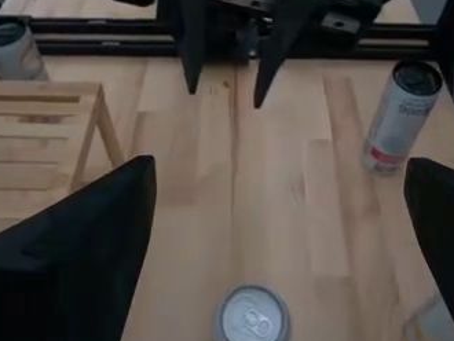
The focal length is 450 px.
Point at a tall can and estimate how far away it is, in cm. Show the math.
Location: (414, 84)
Endpoints: (378, 108), (421, 126)
Span in the image = √((421 - 378)² + (126 - 108)²) = 47 px
Actual span ≈ 5.2 cm
Distance = focal length × actual span / span in the image = 450 × 5.2 / 47 = 49.8 cm
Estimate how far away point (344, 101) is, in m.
0.68
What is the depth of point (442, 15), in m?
0.70
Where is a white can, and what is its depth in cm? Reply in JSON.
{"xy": [7, 44], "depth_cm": 51.7}
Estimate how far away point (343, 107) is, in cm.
67.1
